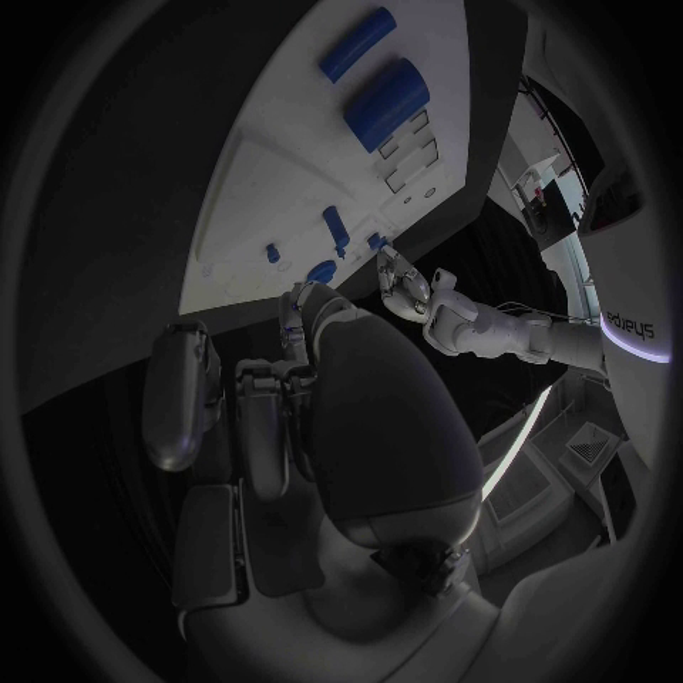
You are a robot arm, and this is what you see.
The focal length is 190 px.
The camera sees the board at [285, 171] at a depth of 0.12 m.
The camera sees the spot at pixel [464, 204] at a depth of 0.39 m.
The camera sees the spot at pixel [244, 266] at a depth of 0.21 m.
The camera sees the spot at pixel [189, 236] at a depth of 0.13 m.
